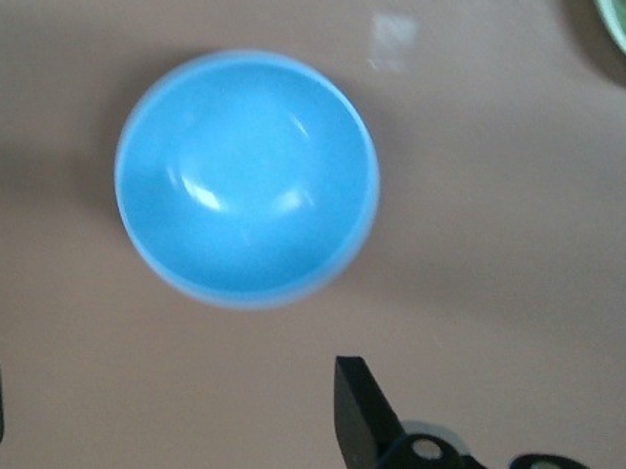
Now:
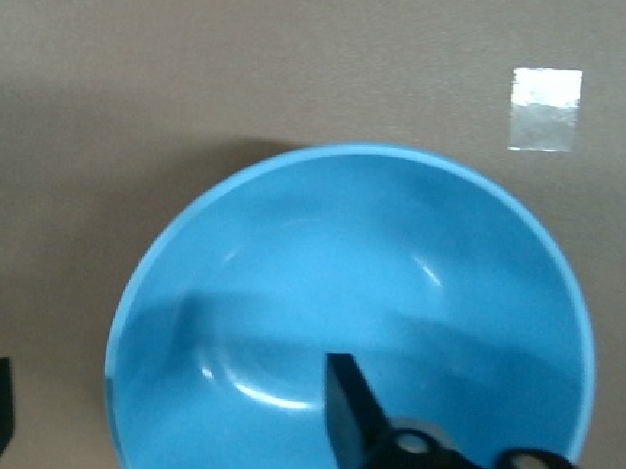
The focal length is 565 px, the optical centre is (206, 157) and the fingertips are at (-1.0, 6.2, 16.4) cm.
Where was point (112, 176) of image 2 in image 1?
[120, 68]
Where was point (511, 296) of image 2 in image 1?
[340, 150]
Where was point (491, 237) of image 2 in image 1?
[329, 113]
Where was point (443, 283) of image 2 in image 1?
[308, 141]
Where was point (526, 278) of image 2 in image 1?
[347, 141]
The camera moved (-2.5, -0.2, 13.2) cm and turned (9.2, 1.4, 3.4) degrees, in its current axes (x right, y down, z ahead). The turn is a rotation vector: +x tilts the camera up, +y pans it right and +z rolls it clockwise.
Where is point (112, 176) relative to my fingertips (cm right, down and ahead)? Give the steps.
In image 1: (120, 68)
Lens distortion: small, but the parallax is too slight for a reliable depth
Depth ≈ 20.2 cm
Right of the camera = (x - centre x) * depth / focal length = (112 - 206) * 20.2 / 565 = -3.4 cm
Down from the camera = (y - centre y) * depth / focal length = (176 - 157) * 20.2 / 565 = 0.7 cm
Offset = (right, down, depth) - fingertips = (-3.4, 0.7, 20.2) - (-1.0, 6.2, 16.4) = (-2.4, -5.5, 3.8) cm
Between the fingers? no
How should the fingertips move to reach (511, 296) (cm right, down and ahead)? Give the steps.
In image 1: (340, 150)
Lens distortion: small
With the camera's turn undone = (340, 150) rotated by (-9.2, -1.4, -3.4) degrees = (329, 233)
Parallax in x = 329 - 511 = -182 px
Pixels from centre = 329 - 206 = 123 px
Depth = (focal length * move right - pixels from centre * move ahead) / parallax = (565 * (-2.5) - 123 * 13.2) / (-182) = (-1412.5 - 1623.6) / (-182) = -3036.1 / (-182) = 16.7 cm
Right of the camera = (x - centre x) * depth / focal length = (511 - 206) * 16.7 / 565 = 9.0 cm
Down from the camera = (y - centre y) * depth / focal length = (296 - 157) * 16.7 / 565 = 4.1 cm
Offset = (right, down, depth) - fingertips = (9.0, 4.1, 16.7) - (-1.0, 6.2, 16.4) = (10.0, -2.1, 0.3) cm
Between the fingers? no
